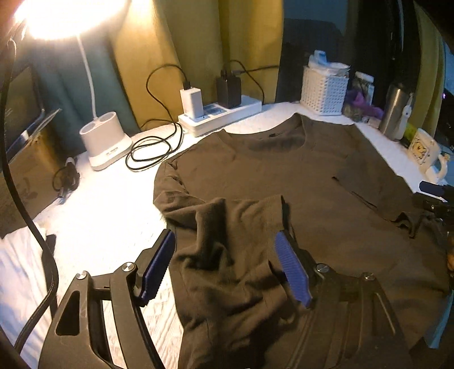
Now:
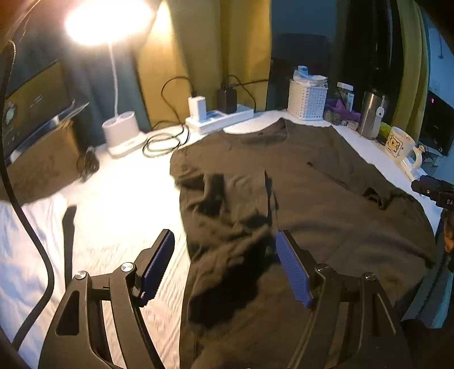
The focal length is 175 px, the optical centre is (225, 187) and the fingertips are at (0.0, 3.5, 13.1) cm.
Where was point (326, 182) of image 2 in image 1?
[355, 206]
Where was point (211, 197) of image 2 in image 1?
[208, 246]
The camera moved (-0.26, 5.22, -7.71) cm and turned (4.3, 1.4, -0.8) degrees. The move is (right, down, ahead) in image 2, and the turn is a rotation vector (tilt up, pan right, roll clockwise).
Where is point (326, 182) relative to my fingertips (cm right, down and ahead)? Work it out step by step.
Match in image 1: (355, 206)
Lens distortion: too large to triangulate
Depth by eye ≈ 27.2 cm
Right of the camera ≈ 17.8 cm
Down from the camera ≈ -0.9 cm
From the fingertips = (right, down, depth) − fingertips = (17.8, -0.9, 27.2) − (0.0, 3.5, 13.1) = (17.8, -4.4, 14.1) cm
If I closed now, would that point be between the fingertips? no
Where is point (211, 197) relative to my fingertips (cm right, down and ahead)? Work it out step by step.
Match in image 1: (208, 246)
Lens distortion: small
Corrected for the turn = (208, 246) rotated by (-4.3, -1.4, 0.8) degrees = (202, 261)
Disparity in y = 261 − 197 = 64 px
Pixels from centre = 261 − 187 = 74 px
Depth = (focal length × move down − pixels from centre × move ahead) ÷ disparity = (175 × 5.22 − 74 × (-7.71)) ÷ 64 = (913.5 − (-570.54)) ÷ 64 = 1484.04 ÷ 64 = 23.2 cm
Right of the camera = (x − centre x) × depth ÷ focal length = (211 − 225) × 23.2 ÷ 175 = -1.9 cm
Down from the camera = (y − centre y) × depth ÷ focal length = (197 − 187) × 23.2 ÷ 175 = 1.3 cm
From the fingertips = (right, down, depth) − fingertips = (-1.9, 1.3, 23.2) − (0.0, 3.5, 13.1) = (-1.9, -2.2, 10.1) cm
If I closed now, would that point be between the fingertips? no
